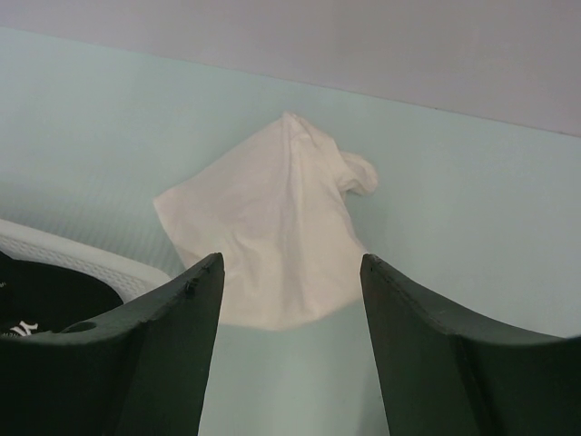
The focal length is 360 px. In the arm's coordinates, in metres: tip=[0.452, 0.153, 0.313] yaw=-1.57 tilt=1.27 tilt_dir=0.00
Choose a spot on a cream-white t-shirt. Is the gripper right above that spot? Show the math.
Cream-white t-shirt: pixel (272, 237)
Spot straight below the gripper: (288, 314)
Offset right in the picture: about -0.017 m
Offset up in the picture: about 0.079 m
Picture right, in the arm's axes = (cos(yaw), sin(yaw)) = (cos(-1.57), sin(-1.57)) = (0.001, -1.000)
Picture up, in the arm's axes = (-sin(yaw), cos(yaw)) = (1.000, 0.001)
Move = offset right * picture right + offset up * picture up = -0.017 * (0.001, -1.000) + 0.079 * (1.000, 0.001) = (0.079, 0.017) m
Goal = tip + move = (0.452, 0.153) + (0.079, 0.017) = (0.531, 0.170) m
Distance to move = sqrt(0.079^2 + 0.017^2) = 0.081 m
Lined up (within 0.02 m)? 0.081 >= 0.02, so no
